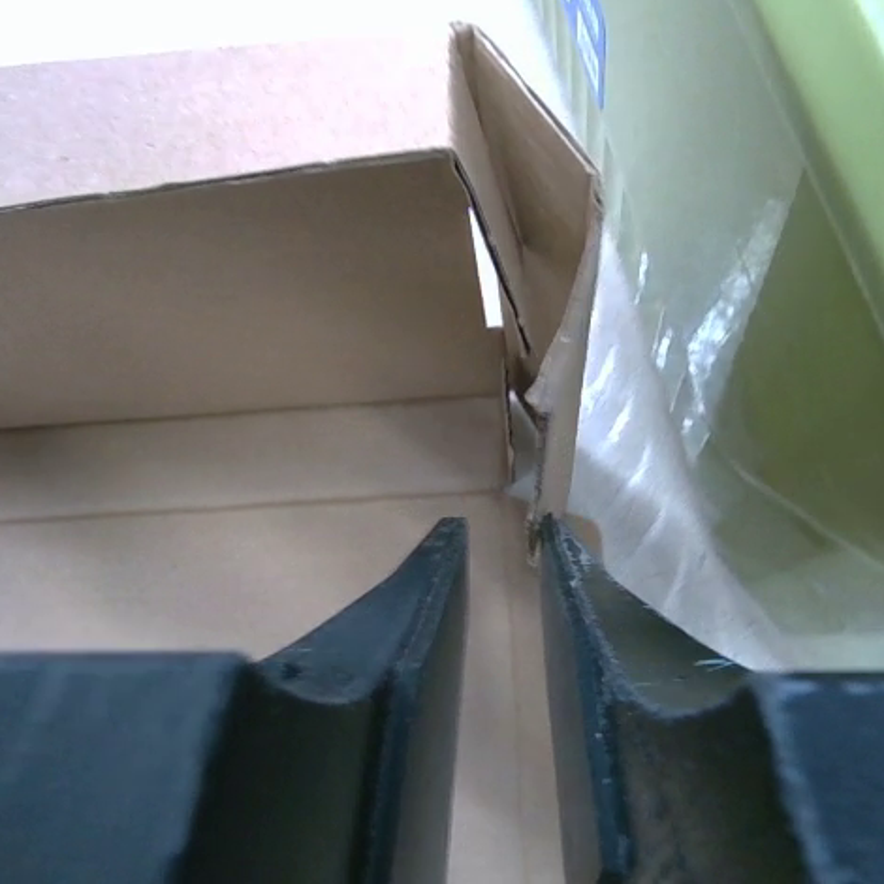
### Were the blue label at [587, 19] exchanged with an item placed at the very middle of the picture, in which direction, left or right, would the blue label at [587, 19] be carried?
left

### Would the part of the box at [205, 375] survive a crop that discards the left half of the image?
no

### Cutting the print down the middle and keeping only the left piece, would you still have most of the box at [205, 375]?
yes

